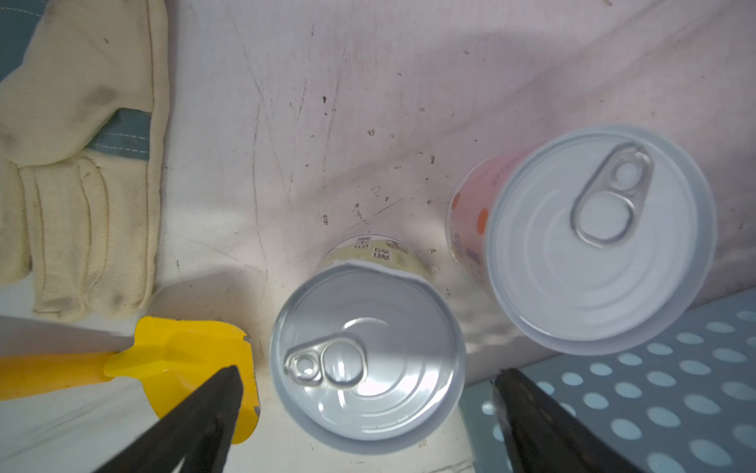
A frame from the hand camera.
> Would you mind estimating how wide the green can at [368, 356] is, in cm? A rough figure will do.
about 7 centimetres
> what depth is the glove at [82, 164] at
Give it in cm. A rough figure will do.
about 14 centimetres
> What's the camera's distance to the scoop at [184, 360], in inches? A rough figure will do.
about 7 inches
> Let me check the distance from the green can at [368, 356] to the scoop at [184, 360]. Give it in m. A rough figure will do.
about 0.14 metres
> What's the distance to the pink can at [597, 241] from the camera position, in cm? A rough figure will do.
about 9 centimetres
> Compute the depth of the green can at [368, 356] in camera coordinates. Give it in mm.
about 102 millimetres
